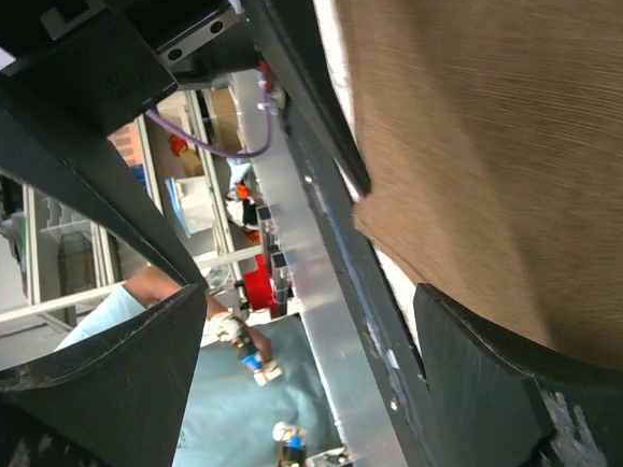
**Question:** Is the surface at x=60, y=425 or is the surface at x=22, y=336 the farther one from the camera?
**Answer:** In this photo, of the surface at x=60, y=425 and the surface at x=22, y=336, the more distant one is the surface at x=22, y=336.

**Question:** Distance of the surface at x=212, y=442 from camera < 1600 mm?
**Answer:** Yes

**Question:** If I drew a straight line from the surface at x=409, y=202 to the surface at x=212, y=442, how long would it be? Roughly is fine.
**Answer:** The surface at x=212, y=442 lies at a distance from the surface at x=409, y=202 of about 903 mm.

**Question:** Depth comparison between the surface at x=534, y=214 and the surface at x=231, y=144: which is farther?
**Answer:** Of the surface at x=534, y=214 and the surface at x=231, y=144, the more remote from the camera is the surface at x=231, y=144.

